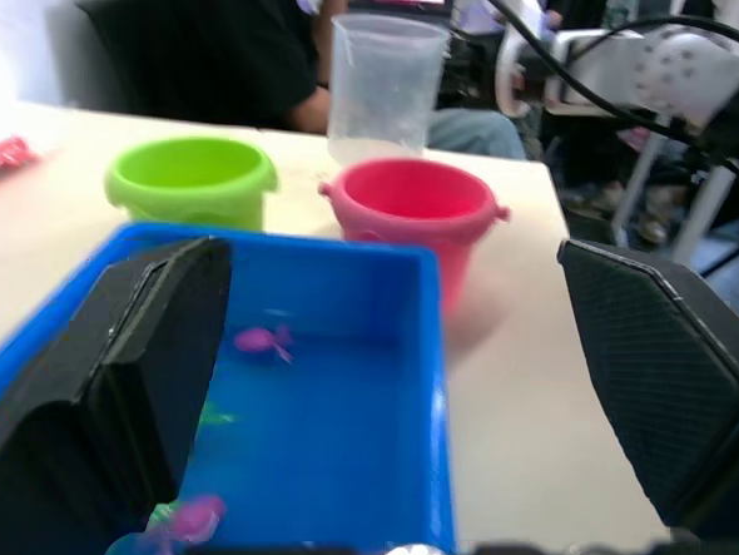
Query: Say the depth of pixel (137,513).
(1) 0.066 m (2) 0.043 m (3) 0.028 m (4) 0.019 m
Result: 1
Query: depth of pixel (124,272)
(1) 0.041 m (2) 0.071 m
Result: 2
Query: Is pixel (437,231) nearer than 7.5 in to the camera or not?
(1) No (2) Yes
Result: 1
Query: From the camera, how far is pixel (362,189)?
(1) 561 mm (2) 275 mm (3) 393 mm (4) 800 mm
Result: 3
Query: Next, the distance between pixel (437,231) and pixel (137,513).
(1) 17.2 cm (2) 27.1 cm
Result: 2
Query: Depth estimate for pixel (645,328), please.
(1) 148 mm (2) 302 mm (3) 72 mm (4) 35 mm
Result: 3
